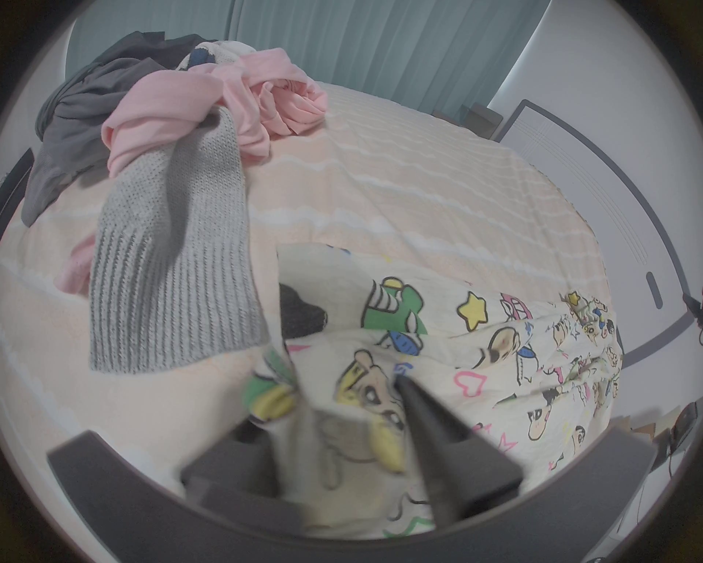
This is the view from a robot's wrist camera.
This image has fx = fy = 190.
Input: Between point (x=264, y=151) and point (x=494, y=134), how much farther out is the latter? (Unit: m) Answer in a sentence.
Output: That's about 0.757 metres.
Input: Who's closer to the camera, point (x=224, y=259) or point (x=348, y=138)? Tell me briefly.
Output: Point (x=224, y=259), by the look of it.
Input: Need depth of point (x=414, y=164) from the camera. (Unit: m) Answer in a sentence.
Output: That's 0.244 metres.
